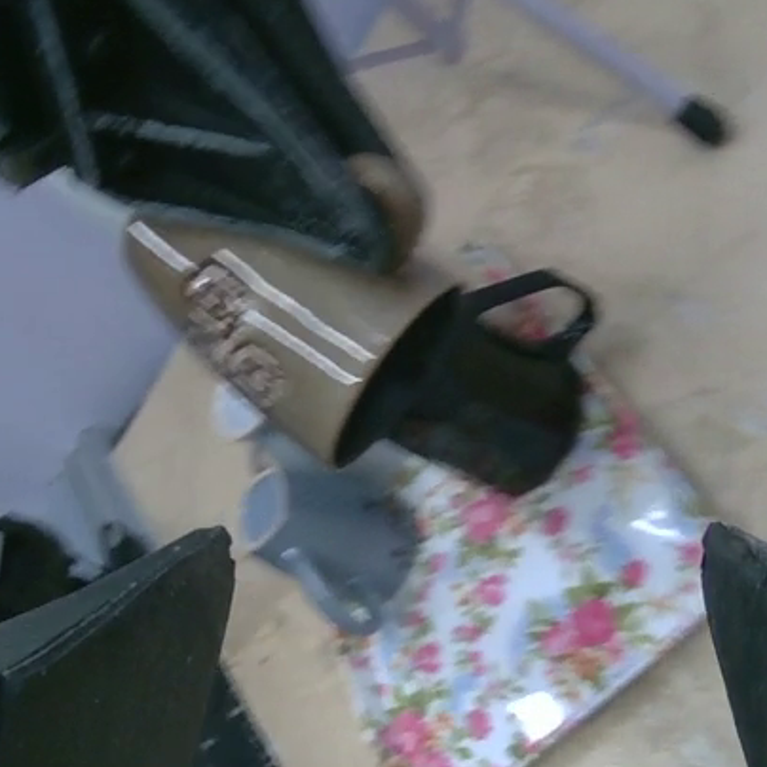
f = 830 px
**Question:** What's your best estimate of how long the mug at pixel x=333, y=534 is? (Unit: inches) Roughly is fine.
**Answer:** roughly 4 in

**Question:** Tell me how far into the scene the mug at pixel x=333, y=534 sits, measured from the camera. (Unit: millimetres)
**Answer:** roughly 435 mm

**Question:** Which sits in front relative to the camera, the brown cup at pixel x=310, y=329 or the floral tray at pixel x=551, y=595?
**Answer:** the brown cup

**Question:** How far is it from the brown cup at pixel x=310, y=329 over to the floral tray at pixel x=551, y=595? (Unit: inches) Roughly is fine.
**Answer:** roughly 9 in

